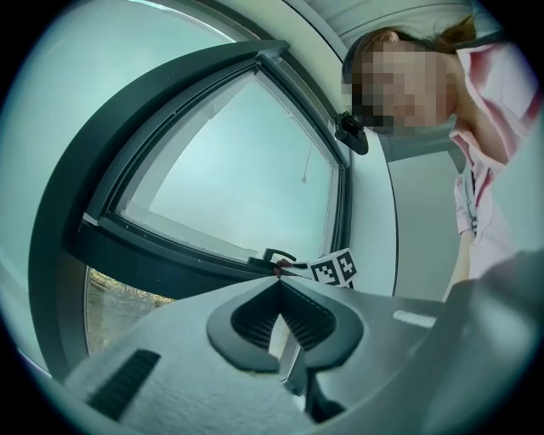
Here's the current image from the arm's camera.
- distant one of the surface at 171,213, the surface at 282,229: The surface at 282,229
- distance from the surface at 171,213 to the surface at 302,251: 49.3 centimetres
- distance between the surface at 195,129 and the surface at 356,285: 90.9 centimetres
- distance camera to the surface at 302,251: 54.6 centimetres
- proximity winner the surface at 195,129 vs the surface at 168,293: The surface at 168,293
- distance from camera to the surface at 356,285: 53.9 centimetres
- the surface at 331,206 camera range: 73.5 centimetres
